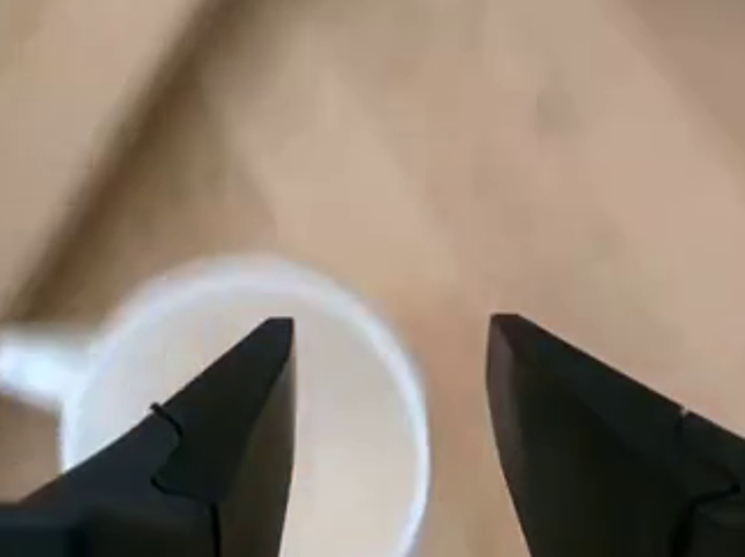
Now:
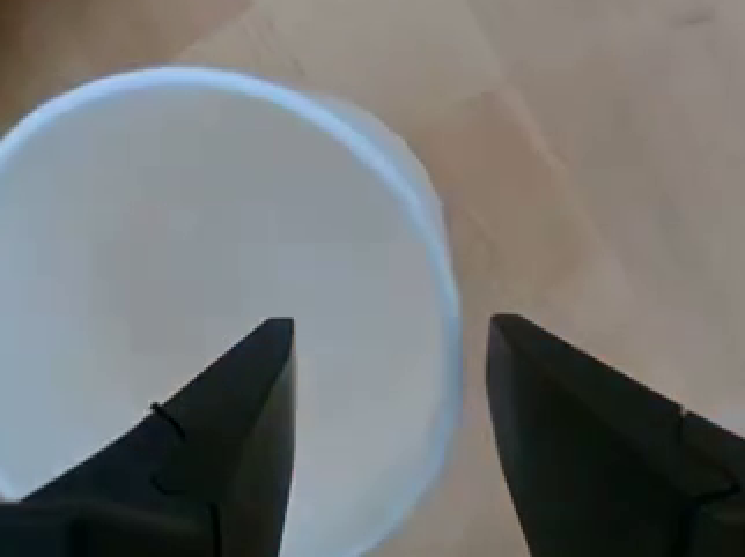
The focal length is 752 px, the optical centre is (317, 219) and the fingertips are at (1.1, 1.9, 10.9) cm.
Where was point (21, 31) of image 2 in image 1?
[107, 244]
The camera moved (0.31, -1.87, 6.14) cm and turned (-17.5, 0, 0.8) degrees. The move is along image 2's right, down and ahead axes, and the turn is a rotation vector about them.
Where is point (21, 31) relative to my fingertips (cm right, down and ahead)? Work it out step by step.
Same point in image 1: (107, 244)
Lens distortion: small
With the camera's turn undone = (107, 244) rotated by (17.5, 0, -0.8) degrees = (98, 12)
Parallax in x = 98 - 21 = 77 px
Pixels from centre = 98 - 317 = -219 px
Depth = (focal length · move right - pixels from centre · move ahead) / parallax = (752 · 0.31 - (-219) · 6.14) / 77 = (233.12 - (-1344.66)) / 77 = 1577.78 / 77 = 20.5 cm
Right of the camera = (x - centre x) · depth / focal length = (21 - 317) · 20.5 / 752 = -8.1 cm
Down from the camera = (y - centre y) · depth / focal length = (31 - 219) · 20.5 / 752 = -5.1 cm
From the fingertips = (right, down, depth) - fingertips = (-8.1, -5.1, 20.5) - (1.1, 1.9, 10.9) = (-9.2, -7.0, 9.6) cm
Between the fingers? no
